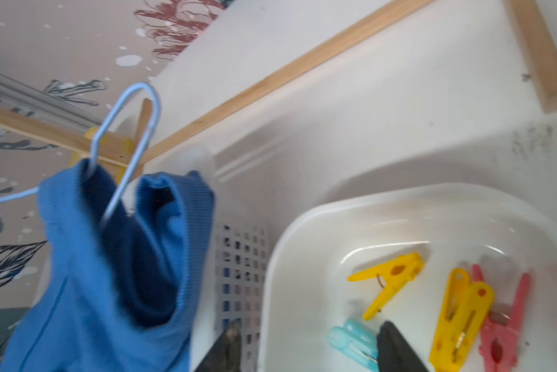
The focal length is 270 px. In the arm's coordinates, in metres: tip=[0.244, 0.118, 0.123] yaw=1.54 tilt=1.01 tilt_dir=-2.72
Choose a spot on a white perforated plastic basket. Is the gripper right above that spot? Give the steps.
White perforated plastic basket: at (237, 256)
Spot straight below the gripper: (407, 320)
Error right in the picture ≈ -0.107 m
Error up in the picture ≈ 0.041 m
Picture right, in the arm's axes = (cos(yaw), sin(yaw)) = (cos(1.54), sin(1.54)) = (0.031, 1.000)
Picture up, in the arm's axes = (-sin(yaw), cos(yaw)) = (-1.000, 0.031)
Move = error right × picture right + error up × picture up = -0.107 × (0.031, 1.000) + 0.041 × (-1.000, 0.031) = (-0.044, -0.106) m
New position = tip + move = (0.244, 0.118) + (-0.044, -0.106) = (0.200, 0.012) m
Distance to move = √((-0.044)² + (-0.106)²) = 0.115 m
Lined up (within 0.02 m)? 0.115 ≥ 0.02, so no
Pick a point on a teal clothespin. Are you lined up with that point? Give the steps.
Teal clothespin: at (352, 338)
Spot straight below the gripper: (407, 320)
Error right in the picture ≈ -0.030 m
Error up in the picture ≈ -0.010 m
Picture right, in the arm's axes = (cos(yaw), sin(yaw)) = (cos(1.54), sin(1.54)) = (0.031, 1.000)
Picture up, in the arm's axes = (-sin(yaw), cos(yaw)) = (-1.000, 0.031)
Move = error right × picture right + error up × picture up = -0.030 × (0.031, 1.000) + (-0.010) × (-1.000, 0.031) = (0.009, -0.030) m
New position = tip + move = (0.244, 0.118) + (0.009, -0.030) = (0.253, 0.088) m
Distance to move = √(0.009² + (-0.030)²) = 0.031 m
Lined up (within 0.02 m)? 0.031 ≥ 0.02, so no
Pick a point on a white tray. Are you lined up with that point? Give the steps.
White tray: at (417, 217)
Spot straight below the gripper: (407, 320)
Error right in the picture ≈ 0.025 m
Error up in the picture ≈ 0.054 m
Picture right, in the arm's axes = (cos(yaw), sin(yaw)) = (cos(1.54), sin(1.54)) = (0.031, 1.000)
Picture up, in the arm's axes = (-sin(yaw), cos(yaw)) = (-1.000, 0.031)
Move = error right × picture right + error up × picture up = 0.025 × (0.031, 1.000) + 0.054 × (-1.000, 0.031) = (-0.053, 0.027) m
New position = tip + move = (0.244, 0.118) + (-0.053, 0.027) = (0.191, 0.145) m
Distance to move = √((-0.053)² + 0.027²) = 0.059 m
Lined up (within 0.02 m)? 0.059 ≥ 0.02, so no
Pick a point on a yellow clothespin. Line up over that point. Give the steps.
Yellow clothespin: at (468, 299)
Spot straight below the gripper: (407, 320)
Error right in the picture ≈ 0.042 m
Error up in the picture ≈ 0.012 m
Picture right, in the arm's axes = (cos(yaw), sin(yaw)) = (cos(1.54), sin(1.54)) = (0.031, 1.000)
Picture up, in the arm's axes = (-sin(yaw), cos(yaw)) = (-1.000, 0.031)
Move = error right × picture right + error up × picture up = 0.042 × (0.031, 1.000) + 0.012 × (-1.000, 0.031) = (-0.011, 0.042) m
New position = tip + move = (0.244, 0.118) + (-0.011, 0.042) = (0.233, 0.160) m
Distance to move = √((-0.011)² + 0.042²) = 0.043 m
Lined up to begin with (within 0.02 m)? 0.043 ≥ 0.02, so no
